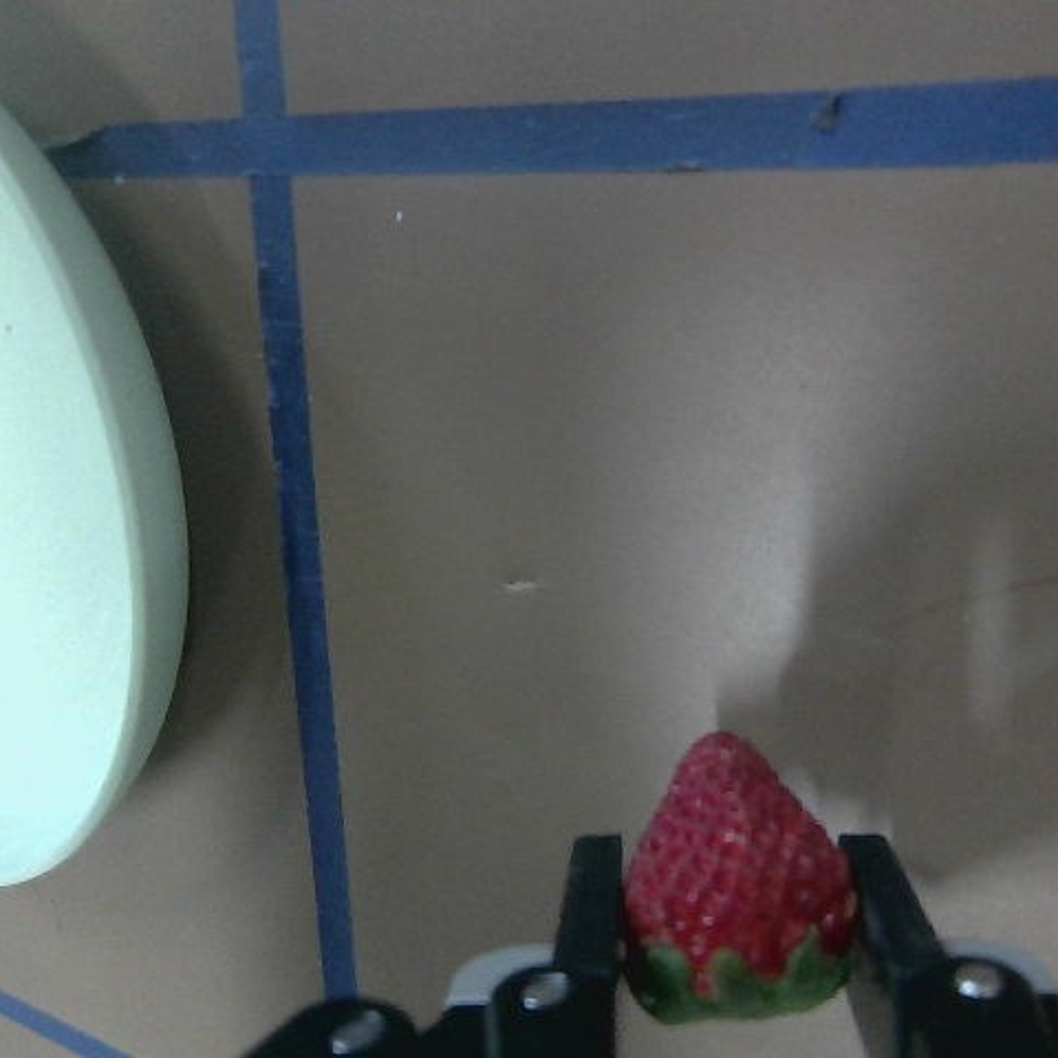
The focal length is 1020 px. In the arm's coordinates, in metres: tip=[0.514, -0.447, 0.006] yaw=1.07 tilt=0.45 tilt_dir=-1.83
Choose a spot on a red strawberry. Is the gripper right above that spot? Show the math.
Red strawberry: at (739, 884)
Spot straight below the gripper: (731, 900)
Gap right in the picture ~ 0.010 m
Gap up in the picture ~ 0.017 m
Picture right, in the arm's axes = (cos(yaw), sin(yaw)) = (cos(1.07), sin(1.07)) = (0.480, 0.877)
Picture up, in the arm's axes = (-sin(yaw), cos(yaw)) = (-0.877, 0.480)
Move = gap right * picture right + gap up * picture up = 0.010 * (0.480, 0.877) + 0.017 * (-0.877, 0.480) = (-0.010, 0.017) m
Goal = tip + move = (0.514, -0.447) + (-0.010, 0.017) = (0.504, -0.430) m
Length of the move = sqrt((-0.010)**2 + 0.017**2) = 0.01972 m
Lined up (within 0.02 m)? 0.01972 < 0.02, so yes
